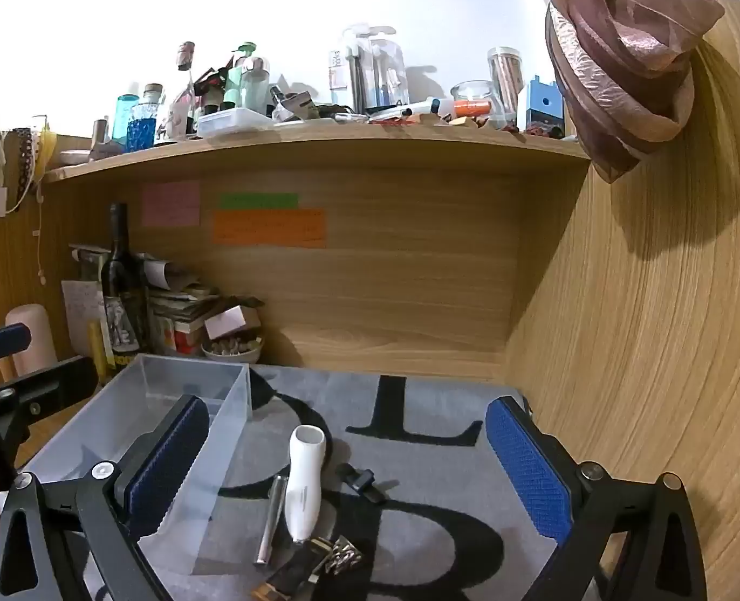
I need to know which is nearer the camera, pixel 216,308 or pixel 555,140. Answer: Pixel 555,140 is closer to the camera.
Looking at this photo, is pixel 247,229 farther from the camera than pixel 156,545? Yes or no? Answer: yes
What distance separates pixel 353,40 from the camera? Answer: Maybe 15.7 inches.
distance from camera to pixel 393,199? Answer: About 20.0 inches from the camera.
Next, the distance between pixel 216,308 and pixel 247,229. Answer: roughly 5.8 inches
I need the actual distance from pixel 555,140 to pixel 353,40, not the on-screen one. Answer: Roughly 13.6 inches in a straight line.
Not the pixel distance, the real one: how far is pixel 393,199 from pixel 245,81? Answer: Looks like 11.5 inches.
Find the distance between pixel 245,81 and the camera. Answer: Looks like 14.9 inches.
